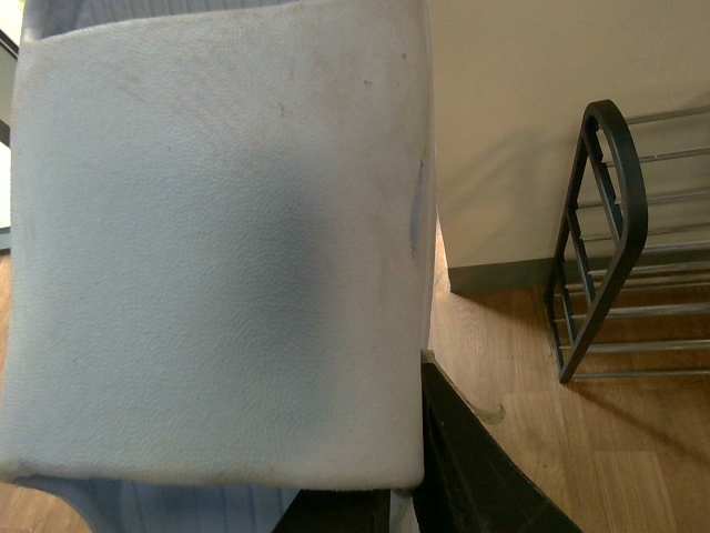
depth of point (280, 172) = 6.2 centimeters
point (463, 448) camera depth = 6.6 centimeters
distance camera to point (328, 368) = 6.1 centimeters
